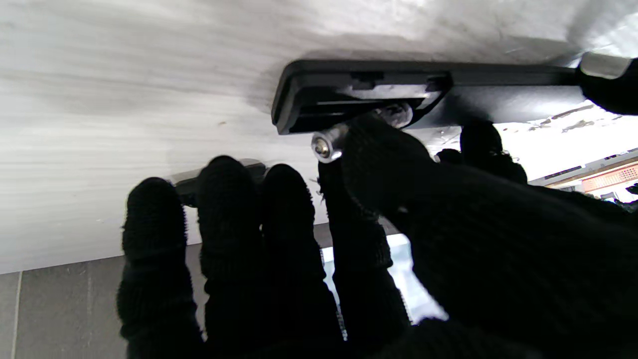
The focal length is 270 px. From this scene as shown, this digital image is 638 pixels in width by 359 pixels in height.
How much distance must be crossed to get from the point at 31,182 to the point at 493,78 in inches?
7.70

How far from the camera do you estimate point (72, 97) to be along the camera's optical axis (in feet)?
0.25

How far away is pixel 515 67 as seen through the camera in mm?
112

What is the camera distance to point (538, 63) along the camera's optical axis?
118 mm

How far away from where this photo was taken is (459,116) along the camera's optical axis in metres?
0.12

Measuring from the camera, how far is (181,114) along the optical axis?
9.5 centimetres

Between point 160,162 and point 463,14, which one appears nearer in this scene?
point 463,14

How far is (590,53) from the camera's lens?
0.381ft

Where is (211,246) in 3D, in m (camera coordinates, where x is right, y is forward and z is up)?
(-0.032, 0.083, -0.020)

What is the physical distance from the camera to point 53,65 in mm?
64

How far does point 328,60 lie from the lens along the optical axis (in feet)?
0.28

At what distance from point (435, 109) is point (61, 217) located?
0.712 feet

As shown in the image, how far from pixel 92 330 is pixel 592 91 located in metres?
0.50

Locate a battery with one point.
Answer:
(329, 142)

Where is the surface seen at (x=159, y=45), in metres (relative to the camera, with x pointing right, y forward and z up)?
(-0.038, 0.066, 0.033)

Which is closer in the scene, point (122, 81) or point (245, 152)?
point (122, 81)

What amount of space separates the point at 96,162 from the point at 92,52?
0.07m

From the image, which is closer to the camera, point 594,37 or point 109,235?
point 594,37
